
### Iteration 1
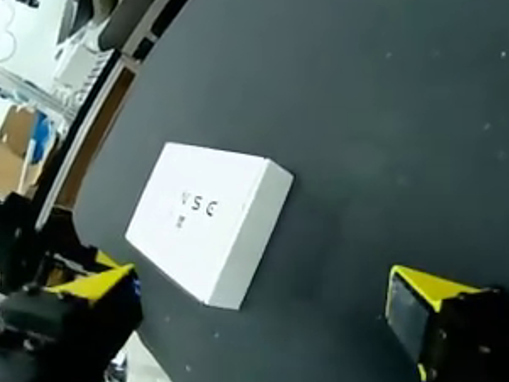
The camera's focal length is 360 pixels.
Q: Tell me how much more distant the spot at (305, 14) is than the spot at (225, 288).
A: 132mm

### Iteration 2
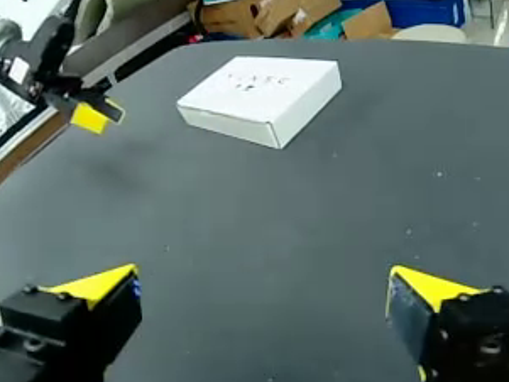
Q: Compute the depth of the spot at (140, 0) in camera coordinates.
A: 1762mm
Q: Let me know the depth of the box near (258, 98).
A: 459mm
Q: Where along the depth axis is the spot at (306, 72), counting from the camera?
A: 465mm
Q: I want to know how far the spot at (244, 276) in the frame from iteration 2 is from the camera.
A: 315mm
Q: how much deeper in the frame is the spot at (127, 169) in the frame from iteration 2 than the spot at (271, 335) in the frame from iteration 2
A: 266mm
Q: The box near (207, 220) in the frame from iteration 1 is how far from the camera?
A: 352mm
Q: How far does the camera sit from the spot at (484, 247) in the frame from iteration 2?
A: 240mm
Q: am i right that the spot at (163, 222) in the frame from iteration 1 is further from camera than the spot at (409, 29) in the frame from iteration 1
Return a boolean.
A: true
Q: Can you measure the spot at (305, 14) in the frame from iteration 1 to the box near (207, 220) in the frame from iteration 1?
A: 314mm
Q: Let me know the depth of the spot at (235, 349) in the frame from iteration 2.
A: 266mm
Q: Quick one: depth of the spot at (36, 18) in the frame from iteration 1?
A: 2413mm
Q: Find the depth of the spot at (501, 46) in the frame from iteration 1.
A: 231mm
